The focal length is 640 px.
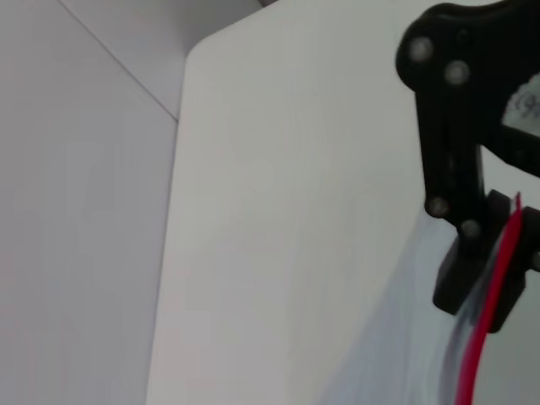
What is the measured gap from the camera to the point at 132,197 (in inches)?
21.03

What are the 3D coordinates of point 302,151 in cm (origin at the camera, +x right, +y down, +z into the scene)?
(2.7, -4.3, 53.4)

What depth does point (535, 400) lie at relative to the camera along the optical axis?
340 mm

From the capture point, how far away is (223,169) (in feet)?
1.90

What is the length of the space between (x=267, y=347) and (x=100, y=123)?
0.743 ft

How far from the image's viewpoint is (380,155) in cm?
48.4

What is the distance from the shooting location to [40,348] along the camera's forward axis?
40.8 cm

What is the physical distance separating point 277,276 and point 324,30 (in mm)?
254

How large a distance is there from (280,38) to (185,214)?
8.00 inches

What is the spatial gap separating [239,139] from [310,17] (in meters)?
0.14

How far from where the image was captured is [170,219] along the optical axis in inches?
22.93

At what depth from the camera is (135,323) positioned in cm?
49.2

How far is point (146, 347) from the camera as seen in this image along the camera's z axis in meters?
0.49

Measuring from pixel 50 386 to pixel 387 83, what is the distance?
333 millimetres

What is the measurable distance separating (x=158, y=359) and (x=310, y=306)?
0.14 meters

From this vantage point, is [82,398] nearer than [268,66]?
Yes

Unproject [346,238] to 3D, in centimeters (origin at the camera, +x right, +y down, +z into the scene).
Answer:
(5.5, 2.6, 46.2)

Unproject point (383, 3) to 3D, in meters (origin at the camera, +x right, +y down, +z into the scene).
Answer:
(0.101, -0.177, 0.571)

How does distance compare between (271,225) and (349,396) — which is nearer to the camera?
(349,396)

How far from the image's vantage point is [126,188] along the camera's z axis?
1.740ft

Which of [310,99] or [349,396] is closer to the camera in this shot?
[349,396]
